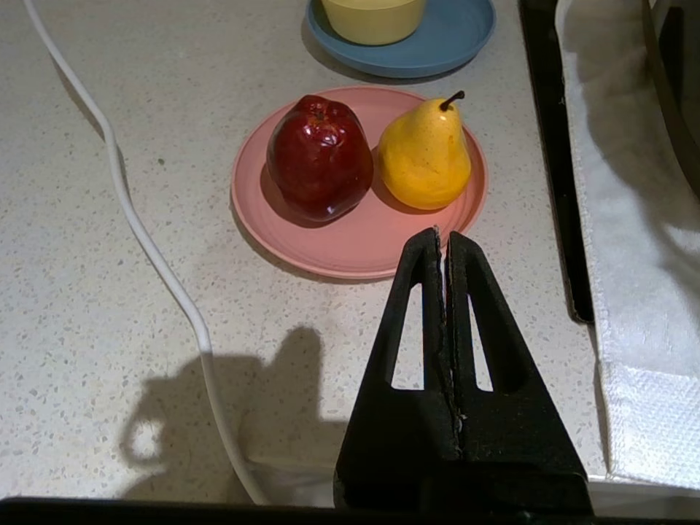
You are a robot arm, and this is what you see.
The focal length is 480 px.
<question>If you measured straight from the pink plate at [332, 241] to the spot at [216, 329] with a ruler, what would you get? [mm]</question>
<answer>97 mm.</answer>
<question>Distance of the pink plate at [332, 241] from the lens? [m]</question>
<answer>0.337 m.</answer>
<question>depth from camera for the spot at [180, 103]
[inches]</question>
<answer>16.7 in.</answer>
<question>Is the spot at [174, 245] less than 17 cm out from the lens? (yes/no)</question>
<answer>No.</answer>
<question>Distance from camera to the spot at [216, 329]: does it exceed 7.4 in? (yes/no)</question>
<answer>Yes.</answer>
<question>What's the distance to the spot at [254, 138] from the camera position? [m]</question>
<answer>0.367 m.</answer>
